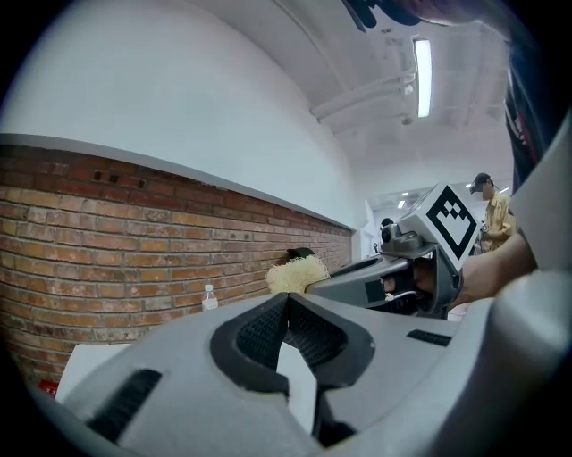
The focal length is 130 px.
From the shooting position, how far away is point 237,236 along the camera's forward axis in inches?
27.12

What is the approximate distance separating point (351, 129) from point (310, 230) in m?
2.005

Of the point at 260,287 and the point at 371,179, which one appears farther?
the point at 371,179

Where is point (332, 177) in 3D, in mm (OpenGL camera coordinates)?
(597, 646, -1608)

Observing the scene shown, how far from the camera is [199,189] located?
0.547 metres

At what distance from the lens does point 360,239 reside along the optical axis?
257.5 cm

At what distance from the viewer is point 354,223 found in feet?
7.668

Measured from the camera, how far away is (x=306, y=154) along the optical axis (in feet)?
3.619

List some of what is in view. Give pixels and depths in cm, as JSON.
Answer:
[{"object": "sponge", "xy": [297, 274], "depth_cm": 14.0}]

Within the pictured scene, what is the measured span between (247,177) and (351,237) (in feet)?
8.604

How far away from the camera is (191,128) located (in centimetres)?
39.2

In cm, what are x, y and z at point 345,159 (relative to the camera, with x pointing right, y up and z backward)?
(120.9, 139.6, -244.7)

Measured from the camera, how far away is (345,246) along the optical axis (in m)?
2.278

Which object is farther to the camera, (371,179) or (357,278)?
(371,179)

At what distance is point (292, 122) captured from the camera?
0.988 metres

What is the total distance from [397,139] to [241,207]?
10.995 ft

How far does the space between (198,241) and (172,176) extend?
0.306m

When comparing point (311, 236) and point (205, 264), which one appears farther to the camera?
point (311, 236)
